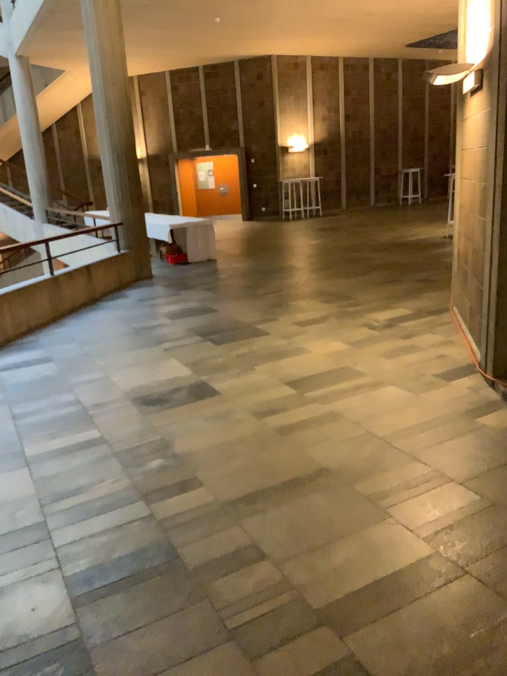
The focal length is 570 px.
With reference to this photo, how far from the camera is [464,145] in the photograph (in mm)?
4547

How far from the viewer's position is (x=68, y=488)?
9.70ft

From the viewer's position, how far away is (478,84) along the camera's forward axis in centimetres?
403

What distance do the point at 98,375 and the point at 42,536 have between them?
2.18 meters

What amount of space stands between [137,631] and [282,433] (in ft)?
5.26

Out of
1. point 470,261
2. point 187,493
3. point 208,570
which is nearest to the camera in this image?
point 208,570

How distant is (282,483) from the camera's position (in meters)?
2.88

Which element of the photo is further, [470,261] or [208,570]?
[470,261]

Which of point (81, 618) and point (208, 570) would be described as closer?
point (81, 618)

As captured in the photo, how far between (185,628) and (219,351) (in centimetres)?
312

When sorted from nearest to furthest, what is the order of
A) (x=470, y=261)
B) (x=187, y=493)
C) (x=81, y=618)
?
(x=81, y=618) → (x=187, y=493) → (x=470, y=261)

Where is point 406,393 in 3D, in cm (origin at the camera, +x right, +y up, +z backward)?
(105, -43, -386)

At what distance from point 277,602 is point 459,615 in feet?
2.10

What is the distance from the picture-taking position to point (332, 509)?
8.58 feet

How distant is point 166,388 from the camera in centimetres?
425

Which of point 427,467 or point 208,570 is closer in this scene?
point 208,570

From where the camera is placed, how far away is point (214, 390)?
4.14 meters

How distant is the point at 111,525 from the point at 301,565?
922 mm

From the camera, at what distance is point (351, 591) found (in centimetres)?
210

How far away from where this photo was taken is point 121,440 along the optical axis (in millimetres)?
3459

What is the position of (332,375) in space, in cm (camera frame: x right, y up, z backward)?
(61, -34, -430)

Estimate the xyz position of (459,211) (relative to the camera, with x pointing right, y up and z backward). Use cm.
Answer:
(181, 104, -493)

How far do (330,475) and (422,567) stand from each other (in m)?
0.78
